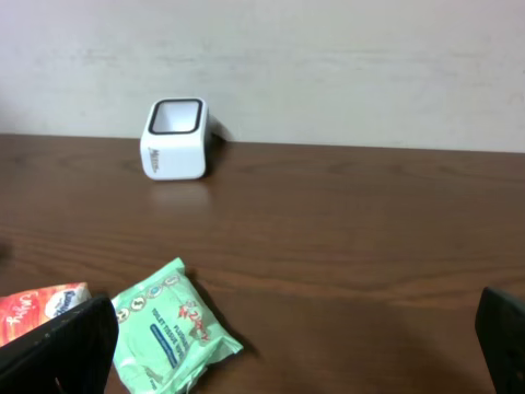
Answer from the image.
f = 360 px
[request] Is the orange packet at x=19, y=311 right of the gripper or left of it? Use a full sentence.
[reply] The orange packet at x=19, y=311 is positioned to the gripper's left.
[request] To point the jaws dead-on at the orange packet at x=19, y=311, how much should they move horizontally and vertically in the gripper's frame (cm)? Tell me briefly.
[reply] You'd move 21.2 cm to the left and 12.3 cm down.
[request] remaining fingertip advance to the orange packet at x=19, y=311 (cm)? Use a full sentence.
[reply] The fingertips would come level with the orange packet at x=19, y=311 after a forward move of 13.6 cm.
